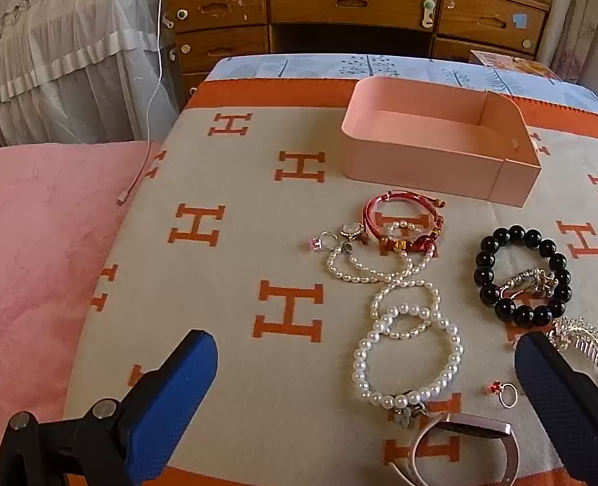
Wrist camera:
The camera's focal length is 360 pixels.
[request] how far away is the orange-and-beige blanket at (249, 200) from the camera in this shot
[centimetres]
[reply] The depth is 30.9 centimetres.
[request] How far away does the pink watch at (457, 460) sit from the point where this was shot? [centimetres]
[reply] It's roughly 16.5 centimetres from the lens.
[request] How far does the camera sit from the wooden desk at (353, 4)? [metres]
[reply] Looks like 0.842 metres.
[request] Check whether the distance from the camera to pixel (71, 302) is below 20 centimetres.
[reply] No
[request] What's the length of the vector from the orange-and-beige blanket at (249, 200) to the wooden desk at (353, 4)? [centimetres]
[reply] approx 85.4 centimetres
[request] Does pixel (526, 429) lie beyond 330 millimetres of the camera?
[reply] No
